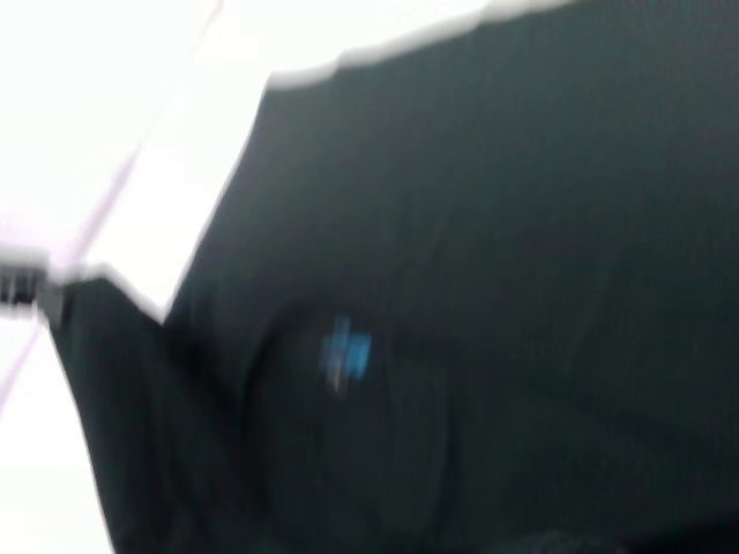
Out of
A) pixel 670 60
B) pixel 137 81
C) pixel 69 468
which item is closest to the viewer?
pixel 670 60

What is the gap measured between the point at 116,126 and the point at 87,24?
115 mm

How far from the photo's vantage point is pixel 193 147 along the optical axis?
2.319ft

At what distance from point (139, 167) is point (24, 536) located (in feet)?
1.304

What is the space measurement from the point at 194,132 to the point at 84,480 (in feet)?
1.165

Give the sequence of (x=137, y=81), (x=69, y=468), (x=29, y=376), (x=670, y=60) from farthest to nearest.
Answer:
1. (x=137, y=81)
2. (x=29, y=376)
3. (x=69, y=468)
4. (x=670, y=60)

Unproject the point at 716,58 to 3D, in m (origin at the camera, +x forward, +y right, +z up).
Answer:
(0.321, 0.155, 0.101)

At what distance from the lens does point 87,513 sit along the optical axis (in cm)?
52.8

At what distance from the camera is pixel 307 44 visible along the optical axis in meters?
0.630

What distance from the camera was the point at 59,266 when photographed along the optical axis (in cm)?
82.4

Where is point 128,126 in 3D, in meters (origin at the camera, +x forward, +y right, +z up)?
(0.847, -0.297, 0.184)

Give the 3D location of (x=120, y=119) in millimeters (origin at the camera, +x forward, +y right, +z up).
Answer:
(841, -305, 191)

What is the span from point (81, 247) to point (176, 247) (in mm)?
229

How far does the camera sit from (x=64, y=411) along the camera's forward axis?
2.096 feet

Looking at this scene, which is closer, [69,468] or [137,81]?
[69,468]

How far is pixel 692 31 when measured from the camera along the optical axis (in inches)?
13.26

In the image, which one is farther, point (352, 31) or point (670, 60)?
point (352, 31)

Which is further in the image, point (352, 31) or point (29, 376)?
point (29, 376)

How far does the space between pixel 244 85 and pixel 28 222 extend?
0.310 meters

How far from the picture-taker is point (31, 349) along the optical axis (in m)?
0.764

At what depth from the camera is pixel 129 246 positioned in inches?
27.78

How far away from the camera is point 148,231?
2.270 ft

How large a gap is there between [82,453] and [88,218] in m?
0.343
